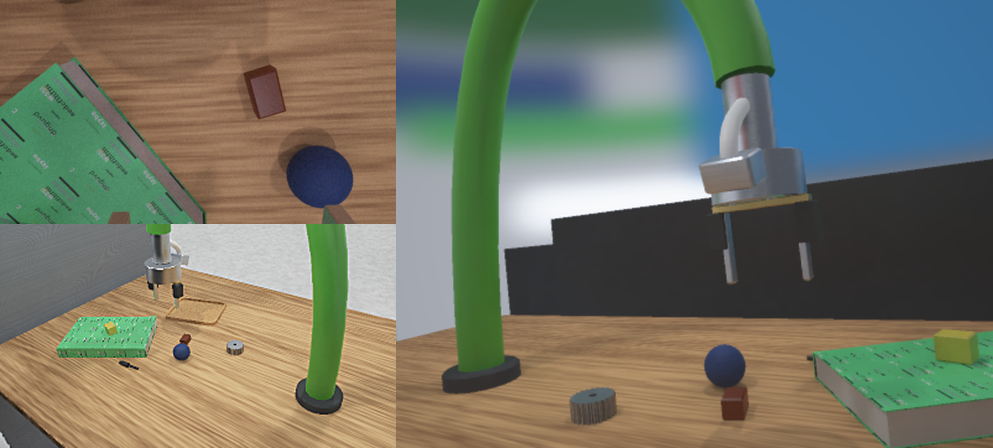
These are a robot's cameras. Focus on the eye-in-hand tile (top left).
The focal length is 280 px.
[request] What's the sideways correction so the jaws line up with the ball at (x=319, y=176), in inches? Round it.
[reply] Right: 3 in
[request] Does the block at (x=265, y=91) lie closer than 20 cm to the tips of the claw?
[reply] Yes
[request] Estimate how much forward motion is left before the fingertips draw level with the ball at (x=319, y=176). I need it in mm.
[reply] 73 mm
